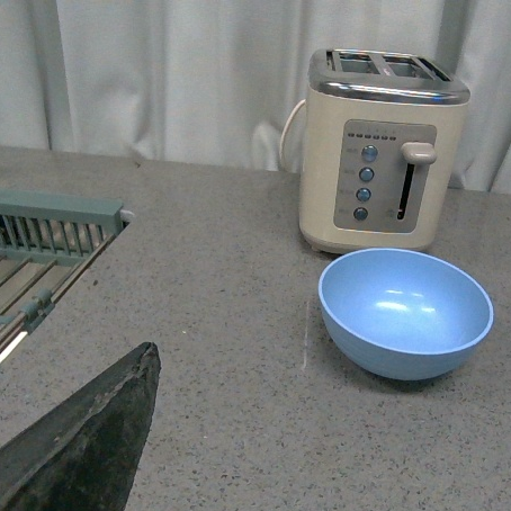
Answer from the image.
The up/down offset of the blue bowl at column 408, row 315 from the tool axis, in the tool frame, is 170 millimetres down.
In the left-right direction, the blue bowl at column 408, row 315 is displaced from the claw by 90 millimetres right.
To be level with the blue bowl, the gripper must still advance 260 millimetres.
